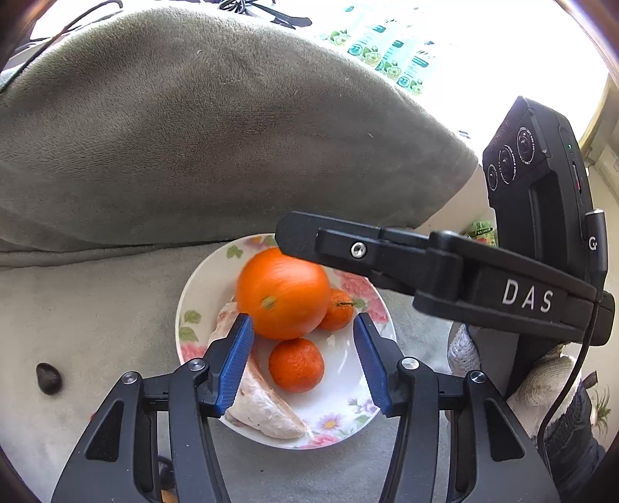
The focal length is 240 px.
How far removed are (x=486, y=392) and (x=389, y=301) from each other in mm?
219

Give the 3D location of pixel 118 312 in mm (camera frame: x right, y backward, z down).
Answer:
(-147, -140, 43)

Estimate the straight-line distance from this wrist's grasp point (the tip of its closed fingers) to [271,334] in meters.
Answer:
0.026

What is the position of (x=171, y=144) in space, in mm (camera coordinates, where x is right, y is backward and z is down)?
(-77, -110, -65)

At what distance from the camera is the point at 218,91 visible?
100 mm

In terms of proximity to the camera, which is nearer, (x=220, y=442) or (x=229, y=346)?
(x=229, y=346)

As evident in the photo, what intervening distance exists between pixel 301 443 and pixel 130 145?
0.666 ft

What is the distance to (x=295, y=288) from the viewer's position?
134mm

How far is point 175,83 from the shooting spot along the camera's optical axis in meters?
0.084

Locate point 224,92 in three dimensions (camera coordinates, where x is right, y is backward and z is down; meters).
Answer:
(-0.044, -0.102, -0.090)

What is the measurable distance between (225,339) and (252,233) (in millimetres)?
157

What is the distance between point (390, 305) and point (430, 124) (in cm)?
21.4

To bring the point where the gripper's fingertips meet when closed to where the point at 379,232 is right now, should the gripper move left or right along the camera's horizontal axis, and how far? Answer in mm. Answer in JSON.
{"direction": "right", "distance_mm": 26}

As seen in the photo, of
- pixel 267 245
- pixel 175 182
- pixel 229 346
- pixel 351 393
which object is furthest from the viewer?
pixel 267 245

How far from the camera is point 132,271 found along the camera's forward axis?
16.6cm

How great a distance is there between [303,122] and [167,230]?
13.8cm

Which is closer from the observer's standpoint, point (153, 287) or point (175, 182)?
point (175, 182)

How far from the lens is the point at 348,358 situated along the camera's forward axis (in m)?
0.192

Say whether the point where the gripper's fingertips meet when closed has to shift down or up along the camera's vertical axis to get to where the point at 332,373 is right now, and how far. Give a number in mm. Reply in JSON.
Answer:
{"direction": "down", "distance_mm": 63}

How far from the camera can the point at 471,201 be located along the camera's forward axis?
0.456 meters

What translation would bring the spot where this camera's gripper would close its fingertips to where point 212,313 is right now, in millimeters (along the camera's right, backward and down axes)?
(-67, -31, 7)

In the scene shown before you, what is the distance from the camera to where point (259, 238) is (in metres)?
0.206

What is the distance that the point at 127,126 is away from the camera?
85 mm

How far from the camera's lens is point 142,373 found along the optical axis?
0.124 m

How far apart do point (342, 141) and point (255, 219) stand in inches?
4.19

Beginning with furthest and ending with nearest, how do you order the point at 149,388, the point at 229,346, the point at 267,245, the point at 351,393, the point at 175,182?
1. the point at 267,245
2. the point at 351,393
3. the point at 175,182
4. the point at 229,346
5. the point at 149,388
